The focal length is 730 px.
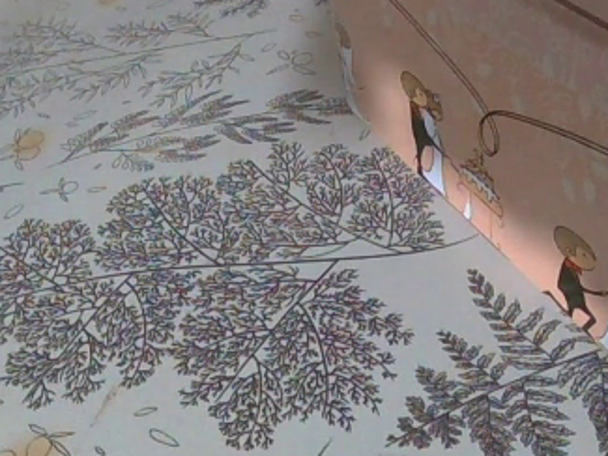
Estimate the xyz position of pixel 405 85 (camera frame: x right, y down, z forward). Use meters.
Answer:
(0.028, -0.040, 0.203)

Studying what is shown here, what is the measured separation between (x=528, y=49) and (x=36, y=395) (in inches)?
5.97

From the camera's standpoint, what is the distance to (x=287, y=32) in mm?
292

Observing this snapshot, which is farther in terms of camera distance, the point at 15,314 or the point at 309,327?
the point at 15,314

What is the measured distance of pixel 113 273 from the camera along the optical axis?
0.22m

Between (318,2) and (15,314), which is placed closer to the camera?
(15,314)

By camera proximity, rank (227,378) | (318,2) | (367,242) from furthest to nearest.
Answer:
(318,2) > (367,242) > (227,378)

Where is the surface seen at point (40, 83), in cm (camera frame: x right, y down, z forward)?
(-10.9, -6.0, 30.0)

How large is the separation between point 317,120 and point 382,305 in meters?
0.08

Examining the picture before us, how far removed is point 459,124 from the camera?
18.5cm

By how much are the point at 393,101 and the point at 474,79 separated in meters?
0.05

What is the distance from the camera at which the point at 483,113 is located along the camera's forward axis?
0.563 feet

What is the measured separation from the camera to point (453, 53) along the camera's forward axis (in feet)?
0.56

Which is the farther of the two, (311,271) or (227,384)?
(311,271)

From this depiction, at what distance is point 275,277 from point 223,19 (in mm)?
144

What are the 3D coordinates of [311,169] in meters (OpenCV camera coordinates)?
(0.002, -0.019, 0.237)

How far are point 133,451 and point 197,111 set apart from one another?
0.432 ft

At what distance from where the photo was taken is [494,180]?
0.18 m

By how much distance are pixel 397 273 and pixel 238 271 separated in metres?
0.05

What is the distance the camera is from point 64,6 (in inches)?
13.44

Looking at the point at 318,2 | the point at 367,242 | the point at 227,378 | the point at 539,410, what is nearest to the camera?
the point at 539,410

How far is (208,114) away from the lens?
26.6 cm

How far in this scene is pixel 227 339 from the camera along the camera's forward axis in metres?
0.20
